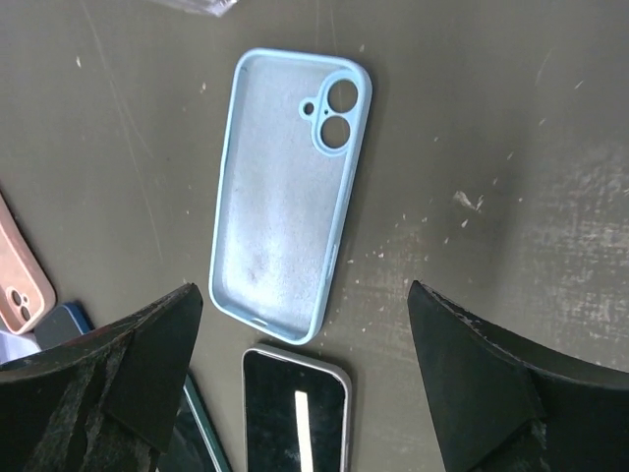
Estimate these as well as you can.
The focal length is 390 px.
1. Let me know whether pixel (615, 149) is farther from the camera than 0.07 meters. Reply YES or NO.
YES
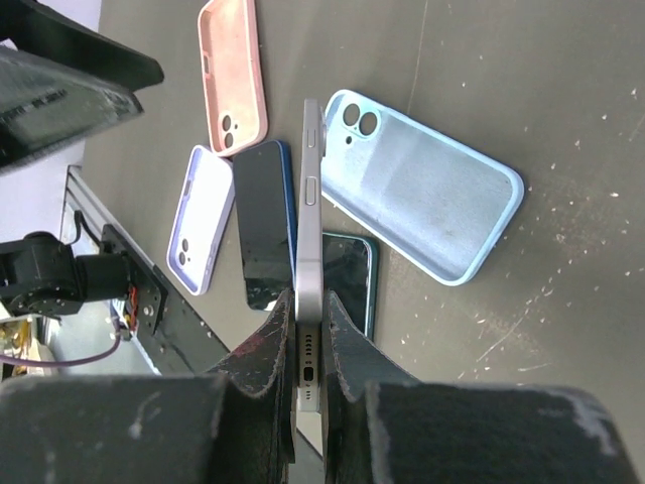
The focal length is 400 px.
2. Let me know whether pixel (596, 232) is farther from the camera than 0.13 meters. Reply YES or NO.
YES
